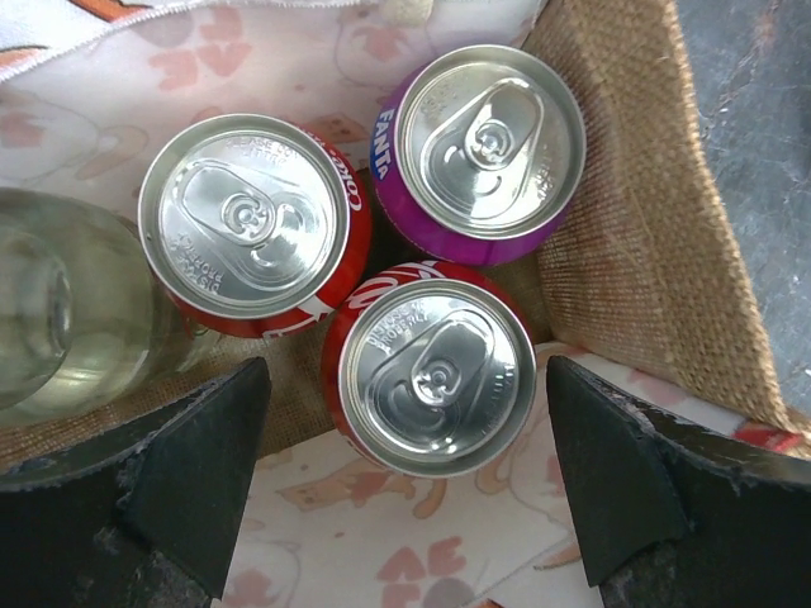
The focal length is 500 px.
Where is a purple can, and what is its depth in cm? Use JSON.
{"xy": [477, 164], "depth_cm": 13.5}
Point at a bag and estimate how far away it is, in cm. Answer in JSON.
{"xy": [133, 94], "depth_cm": 13.3}
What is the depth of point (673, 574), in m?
0.077
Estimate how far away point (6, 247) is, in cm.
10.7
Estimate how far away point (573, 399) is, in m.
0.123
